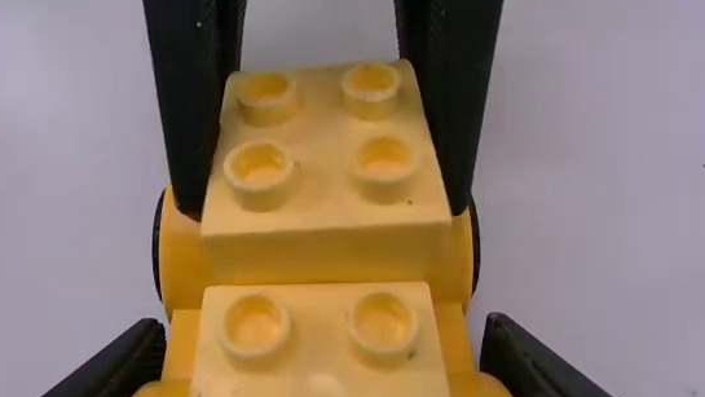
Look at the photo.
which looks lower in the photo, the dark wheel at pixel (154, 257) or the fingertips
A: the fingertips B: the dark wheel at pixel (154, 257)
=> A
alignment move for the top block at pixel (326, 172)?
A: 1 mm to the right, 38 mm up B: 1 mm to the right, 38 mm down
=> A
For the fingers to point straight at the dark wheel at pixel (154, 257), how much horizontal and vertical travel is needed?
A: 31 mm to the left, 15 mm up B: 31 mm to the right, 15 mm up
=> A
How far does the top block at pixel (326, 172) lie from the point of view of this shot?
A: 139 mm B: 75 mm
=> B
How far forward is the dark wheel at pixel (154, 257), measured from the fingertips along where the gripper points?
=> 6 mm
